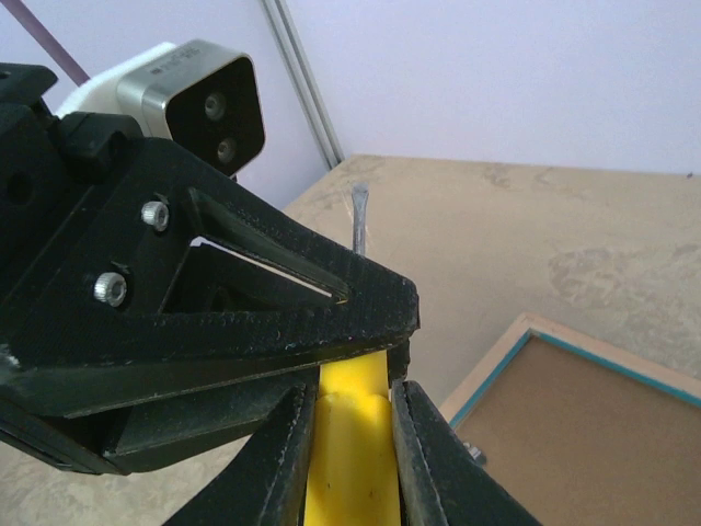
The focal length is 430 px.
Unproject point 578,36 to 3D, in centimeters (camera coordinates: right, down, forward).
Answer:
(24.0, -23.6, 44.6)

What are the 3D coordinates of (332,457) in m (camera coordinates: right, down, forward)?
(-0.003, 0.036, 0.079)

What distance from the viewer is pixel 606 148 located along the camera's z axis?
0.504m

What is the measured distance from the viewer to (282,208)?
2.590ft

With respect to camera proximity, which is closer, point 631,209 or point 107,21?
point 631,209

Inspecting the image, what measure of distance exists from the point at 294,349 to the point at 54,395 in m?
0.042

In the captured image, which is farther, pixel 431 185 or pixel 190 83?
pixel 431 185

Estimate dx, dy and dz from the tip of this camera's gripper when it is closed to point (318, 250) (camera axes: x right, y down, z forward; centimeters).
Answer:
(-0.8, -3.6, 0.4)

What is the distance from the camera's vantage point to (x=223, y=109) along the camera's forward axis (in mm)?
142

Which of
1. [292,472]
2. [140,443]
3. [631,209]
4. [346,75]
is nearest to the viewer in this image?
[292,472]

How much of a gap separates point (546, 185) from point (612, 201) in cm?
8.3

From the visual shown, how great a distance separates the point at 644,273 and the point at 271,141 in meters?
0.584

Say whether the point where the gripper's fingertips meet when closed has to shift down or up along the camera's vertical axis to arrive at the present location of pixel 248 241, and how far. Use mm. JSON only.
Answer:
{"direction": "up", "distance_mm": 38}

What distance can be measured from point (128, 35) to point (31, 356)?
2.071ft

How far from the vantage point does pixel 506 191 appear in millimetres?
553

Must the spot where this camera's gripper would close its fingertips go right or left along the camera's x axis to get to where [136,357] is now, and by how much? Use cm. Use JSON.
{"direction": "left", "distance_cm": 3.8}

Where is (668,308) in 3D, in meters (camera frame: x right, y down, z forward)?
(0.260, 0.039, 0.347)

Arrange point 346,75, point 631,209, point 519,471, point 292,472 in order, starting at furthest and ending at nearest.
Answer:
point 346,75 → point 631,209 → point 519,471 → point 292,472

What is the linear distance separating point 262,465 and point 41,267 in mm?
53

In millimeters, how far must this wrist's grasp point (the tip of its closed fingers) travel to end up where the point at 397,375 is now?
23

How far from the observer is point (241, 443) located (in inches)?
15.20

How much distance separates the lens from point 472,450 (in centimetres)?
30.3

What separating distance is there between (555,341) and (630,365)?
0.054 meters

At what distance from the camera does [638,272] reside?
0.385m

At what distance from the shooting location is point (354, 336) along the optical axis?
0.089 meters

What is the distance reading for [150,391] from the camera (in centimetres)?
8.2

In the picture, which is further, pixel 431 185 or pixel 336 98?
pixel 336 98
